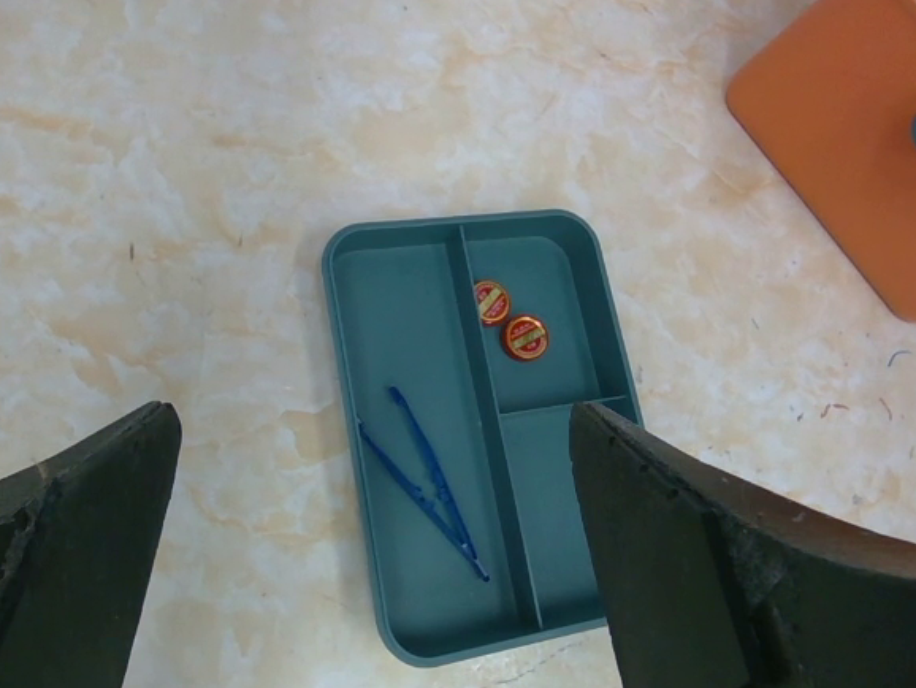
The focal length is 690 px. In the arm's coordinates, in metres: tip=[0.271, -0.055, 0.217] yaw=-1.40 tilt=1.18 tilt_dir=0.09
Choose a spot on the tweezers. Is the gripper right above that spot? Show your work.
Tweezers: at (455, 530)
Where the gripper would land: (292, 491)
Error right in the picture ≈ 0.084 m
Error up in the picture ≈ -0.018 m
Picture right, in the arm's axes = (cos(yaw), sin(yaw)) = (cos(-1.40), sin(-1.40)) = (0.170, -0.985)
Picture up, in the arm's axes = (-sin(yaw), cos(yaw)) = (0.985, 0.170)
Move = error right · picture right + error up · picture up = 0.084 · (0.170, -0.985) + (-0.018) · (0.985, 0.170) = (-0.003, -0.086) m
New position = tip + move = (0.271, -0.055) + (-0.003, -0.086) = (0.268, -0.141) m
Length of the move = √((-0.003)² + (-0.086)²) = 0.086 m
Lined up (within 0.02 m)? 0.086 ≥ 0.02, so no
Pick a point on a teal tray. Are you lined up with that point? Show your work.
Teal tray: at (403, 268)
Where the gripper would land: (292, 491)
Error right in the picture ≈ 0.058 m
Error up in the picture ≈ 0.122 m
Picture right, in the arm's axes = (cos(yaw), sin(yaw)) = (cos(-1.40), sin(-1.40)) = (0.170, -0.985)
Picture up, in the arm's axes = (-sin(yaw), cos(yaw)) = (0.985, 0.170)
Move = error right · picture right + error up · picture up = 0.058 · (0.170, -0.985) + 0.122 · (0.985, 0.170) = (0.130, -0.036) m
New position = tip + move = (0.271, -0.055) + (0.130, -0.036) = (0.401, -0.091) m
Length of the move = √(0.130² + (-0.036)²) = 0.135 m
Lined up (within 0.02 m)? 0.135 ≥ 0.02, so no
